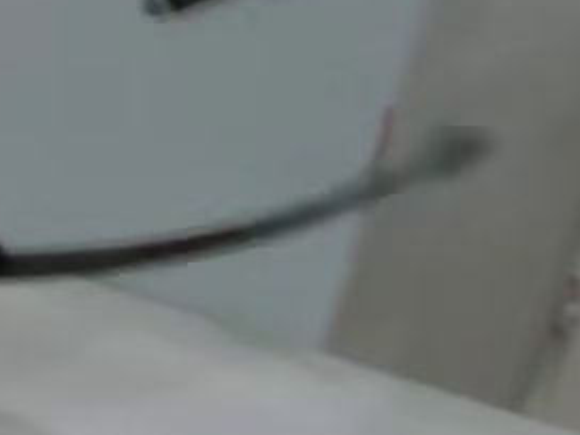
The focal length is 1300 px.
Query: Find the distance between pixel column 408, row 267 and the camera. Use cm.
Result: Close to 177.7 centimeters.
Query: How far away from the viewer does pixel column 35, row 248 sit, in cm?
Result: Roughly 79.6 centimeters from the viewpoint.
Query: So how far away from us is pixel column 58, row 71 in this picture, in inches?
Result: Estimated at 30.5 inches.
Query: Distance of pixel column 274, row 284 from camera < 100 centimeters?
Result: yes
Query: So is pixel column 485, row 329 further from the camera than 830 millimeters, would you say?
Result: yes
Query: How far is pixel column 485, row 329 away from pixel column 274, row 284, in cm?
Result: My estimate is 109.4 centimeters.
